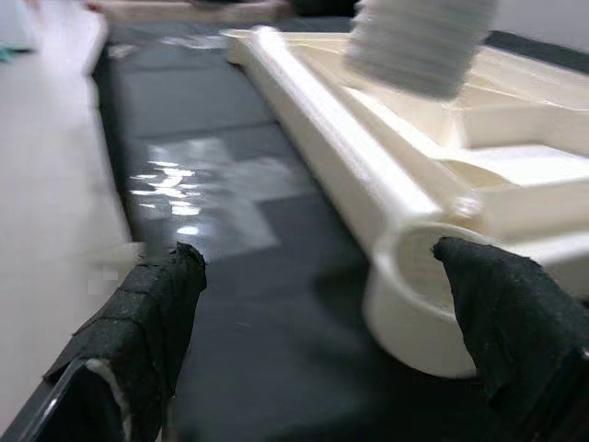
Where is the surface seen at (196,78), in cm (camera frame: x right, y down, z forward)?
(-11.3, -16.0, 42.0)

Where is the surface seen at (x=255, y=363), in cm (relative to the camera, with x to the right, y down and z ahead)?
(-1.5, 5.4, 14.0)

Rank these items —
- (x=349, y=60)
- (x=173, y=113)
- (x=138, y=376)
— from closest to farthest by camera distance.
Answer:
(x=138, y=376), (x=349, y=60), (x=173, y=113)

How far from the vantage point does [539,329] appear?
2.55 inches

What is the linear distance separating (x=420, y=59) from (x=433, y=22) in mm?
14

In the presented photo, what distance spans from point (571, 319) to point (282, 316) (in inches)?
4.39

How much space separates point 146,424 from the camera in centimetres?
6.7

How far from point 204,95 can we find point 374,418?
341mm

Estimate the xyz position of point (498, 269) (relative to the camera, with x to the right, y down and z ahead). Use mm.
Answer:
(43, 10, 78)

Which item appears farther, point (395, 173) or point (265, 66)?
point (265, 66)

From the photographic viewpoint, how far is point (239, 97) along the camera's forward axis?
37.6 centimetres

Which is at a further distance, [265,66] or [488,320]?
[265,66]

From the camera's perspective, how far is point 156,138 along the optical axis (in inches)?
11.64

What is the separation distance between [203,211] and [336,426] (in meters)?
0.138

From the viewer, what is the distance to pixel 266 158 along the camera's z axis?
0.271m

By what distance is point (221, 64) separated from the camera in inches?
18.38

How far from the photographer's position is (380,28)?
5.98 inches

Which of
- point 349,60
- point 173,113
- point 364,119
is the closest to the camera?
point 349,60

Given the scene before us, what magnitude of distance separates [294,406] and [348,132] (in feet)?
0.504

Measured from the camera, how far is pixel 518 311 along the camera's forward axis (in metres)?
0.070

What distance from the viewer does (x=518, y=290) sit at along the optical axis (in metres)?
0.071

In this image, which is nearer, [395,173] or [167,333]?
[167,333]

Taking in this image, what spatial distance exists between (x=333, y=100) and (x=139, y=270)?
0.211m
